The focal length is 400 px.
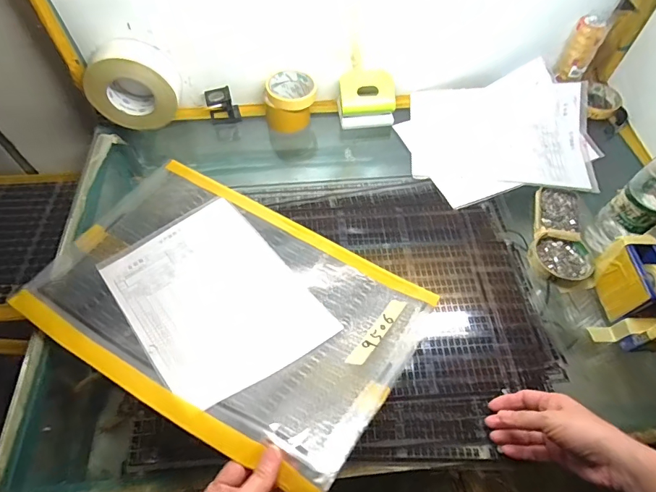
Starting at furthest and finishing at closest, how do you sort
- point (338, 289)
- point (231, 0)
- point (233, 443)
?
point (231, 0), point (338, 289), point (233, 443)

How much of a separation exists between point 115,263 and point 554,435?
1.962ft

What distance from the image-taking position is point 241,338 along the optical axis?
1.714ft

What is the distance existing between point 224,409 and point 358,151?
67.9 centimetres

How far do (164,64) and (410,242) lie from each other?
0.534 m

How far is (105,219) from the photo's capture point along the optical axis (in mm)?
651

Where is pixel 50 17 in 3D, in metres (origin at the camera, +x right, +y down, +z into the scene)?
(-0.425, -0.349, 0.616)

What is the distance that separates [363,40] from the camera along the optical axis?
1098 mm

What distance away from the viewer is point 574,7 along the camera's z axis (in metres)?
0.767

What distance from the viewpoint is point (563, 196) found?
0.662 meters

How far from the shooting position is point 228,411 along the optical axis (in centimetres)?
41.4

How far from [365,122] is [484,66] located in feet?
1.385

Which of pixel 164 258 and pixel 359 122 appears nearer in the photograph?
pixel 164 258

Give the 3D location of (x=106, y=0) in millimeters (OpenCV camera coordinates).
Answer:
(-348, -386, 632)

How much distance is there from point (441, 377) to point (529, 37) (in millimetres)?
762

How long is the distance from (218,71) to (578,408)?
0.760 meters

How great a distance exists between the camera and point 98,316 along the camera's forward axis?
0.544 metres

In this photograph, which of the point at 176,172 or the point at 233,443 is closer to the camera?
the point at 233,443

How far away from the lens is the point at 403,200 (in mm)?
671

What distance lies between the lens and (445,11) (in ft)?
3.208

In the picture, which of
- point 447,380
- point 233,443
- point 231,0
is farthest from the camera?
point 231,0

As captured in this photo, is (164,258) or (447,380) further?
(164,258)

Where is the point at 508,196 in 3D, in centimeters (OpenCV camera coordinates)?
(30.4, -8.3, 67.6)
